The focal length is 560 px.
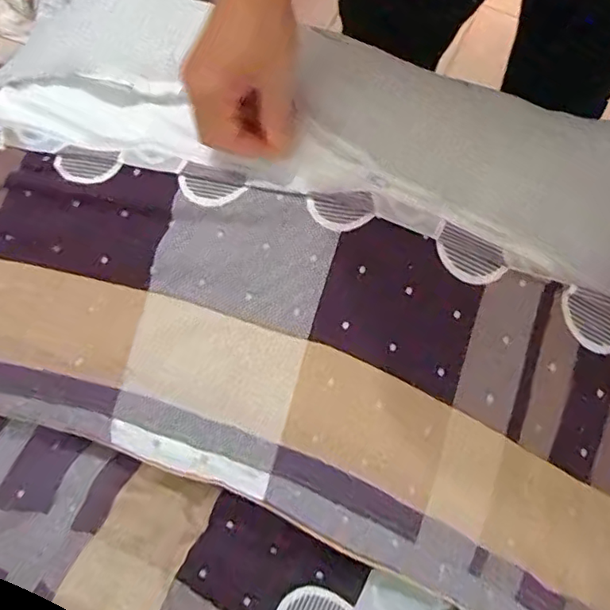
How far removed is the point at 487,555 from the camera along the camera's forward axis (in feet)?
1.336

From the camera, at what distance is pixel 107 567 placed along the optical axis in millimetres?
496

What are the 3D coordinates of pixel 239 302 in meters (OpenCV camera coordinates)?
(-0.044, -0.009, 0.420)

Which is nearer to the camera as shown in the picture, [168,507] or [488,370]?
[488,370]

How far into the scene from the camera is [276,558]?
0.485 metres

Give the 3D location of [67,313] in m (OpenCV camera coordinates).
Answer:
(-0.166, -0.003, 0.437)

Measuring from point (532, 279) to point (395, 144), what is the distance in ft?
0.449

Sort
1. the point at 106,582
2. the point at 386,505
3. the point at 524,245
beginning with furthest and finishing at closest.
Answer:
1. the point at 106,582
2. the point at 386,505
3. the point at 524,245

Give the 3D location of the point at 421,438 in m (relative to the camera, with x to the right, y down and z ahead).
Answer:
(0.081, 0.082, 0.399)

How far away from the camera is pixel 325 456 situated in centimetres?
42.1

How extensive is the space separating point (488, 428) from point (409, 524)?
85mm

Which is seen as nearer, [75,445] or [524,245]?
[524,245]

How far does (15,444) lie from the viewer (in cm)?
50.6

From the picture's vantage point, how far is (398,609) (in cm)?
45.9

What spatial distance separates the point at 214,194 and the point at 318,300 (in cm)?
10.8

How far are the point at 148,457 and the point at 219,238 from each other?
0.158 meters

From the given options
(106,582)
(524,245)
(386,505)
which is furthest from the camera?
(106,582)

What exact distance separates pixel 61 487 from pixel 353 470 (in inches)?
9.21

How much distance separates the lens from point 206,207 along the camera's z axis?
41.5 centimetres

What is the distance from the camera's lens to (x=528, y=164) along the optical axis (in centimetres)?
40.0

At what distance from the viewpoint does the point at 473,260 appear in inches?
15.01

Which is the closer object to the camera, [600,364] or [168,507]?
[600,364]

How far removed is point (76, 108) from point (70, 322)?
164 millimetres
